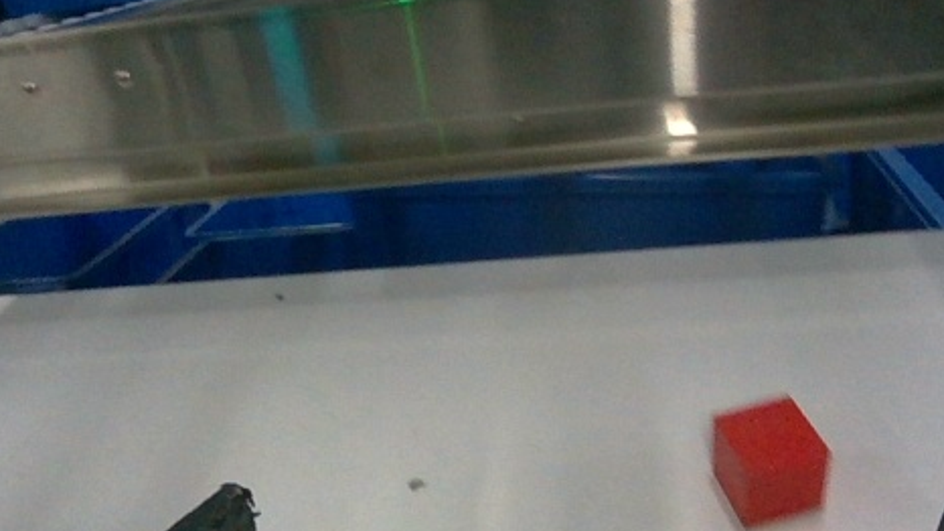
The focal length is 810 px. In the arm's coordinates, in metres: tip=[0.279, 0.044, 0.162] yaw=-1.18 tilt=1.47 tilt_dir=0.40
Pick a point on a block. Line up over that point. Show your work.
Block: pixel (772, 461)
Going straight down, the gripper lands: below the image
Gap right in the image ≈ 0.066 m
Gap up in the image ≈ 0.162 m
Image right, in the arm's axes = (cos(yaw), sin(yaw)) = (cos(-1.18), sin(-1.18)) = (0.381, -0.925)
Image up, in the arm's axes = (-sin(yaw), cos(yaw)) = (0.925, 0.381)
Move = gap right × image right + gap up × image up = 0.066 × (0.381, -0.925) + 0.162 × (0.925, 0.381) = (0.175, 0.001) m
New position = tip + move = (0.279, 0.044) + (0.175, 0.001) = (0.454, 0.045) m
Distance to move = √(0.175² + 0.001²) = 0.175 m
Lined up to begin with (within 0.02 m)? 0.175 ≥ 0.02, so no
